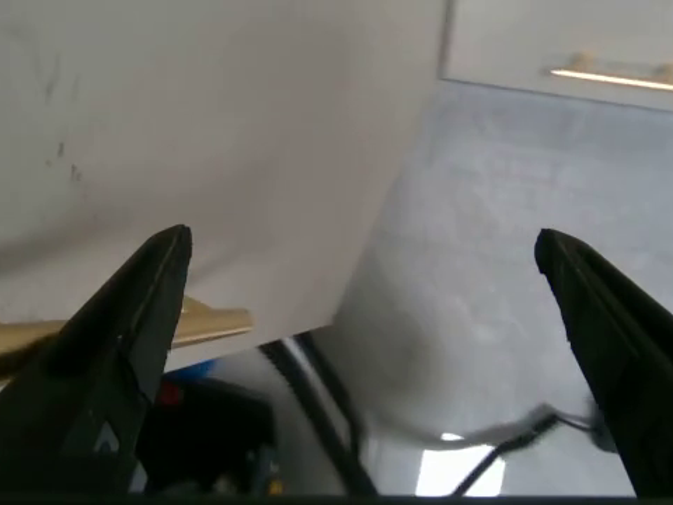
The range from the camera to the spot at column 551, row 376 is 69.9cm.
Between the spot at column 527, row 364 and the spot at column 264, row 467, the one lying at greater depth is the spot at column 527, row 364.
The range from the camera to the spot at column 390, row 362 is 73.4cm.
